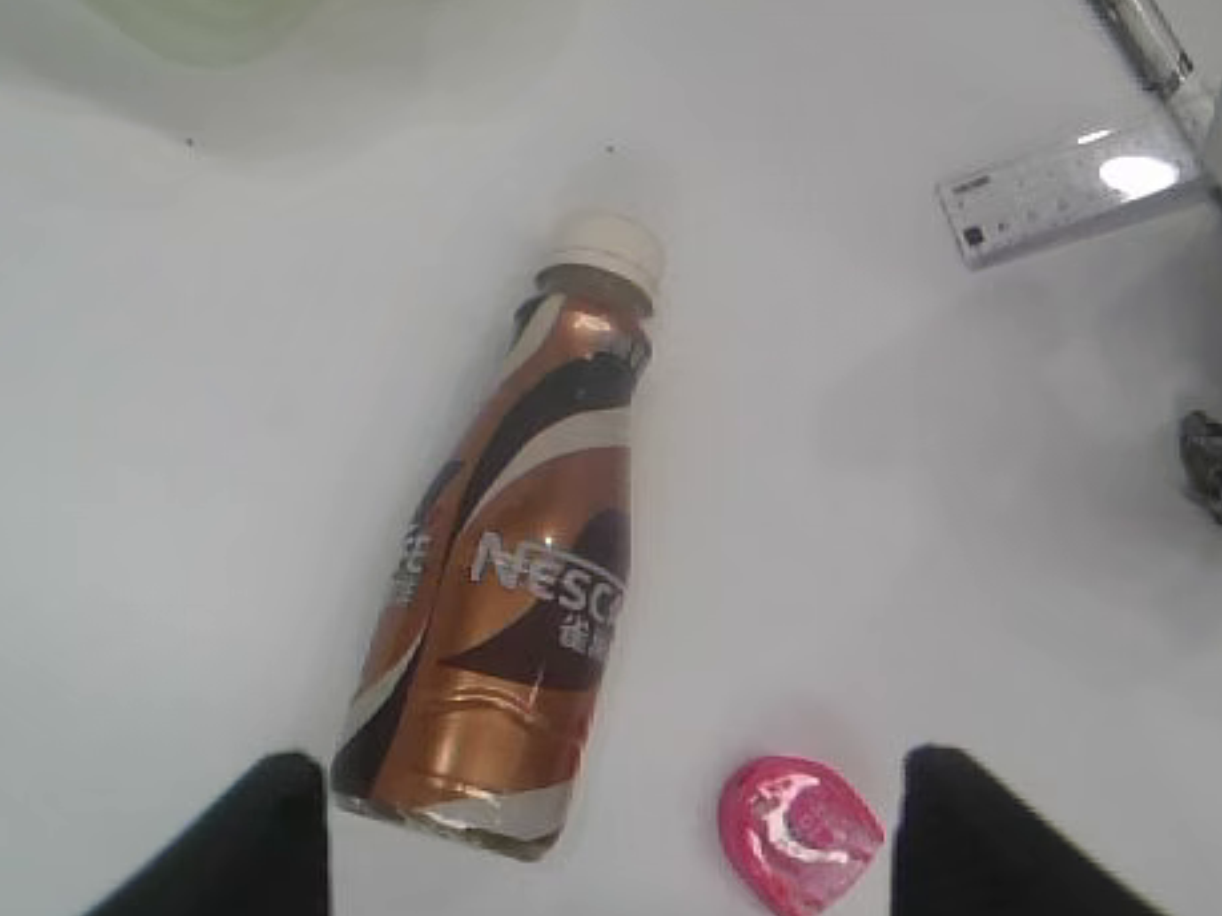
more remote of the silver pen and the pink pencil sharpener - The silver pen.
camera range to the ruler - 40.6 cm.
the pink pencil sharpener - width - 4.2 cm.
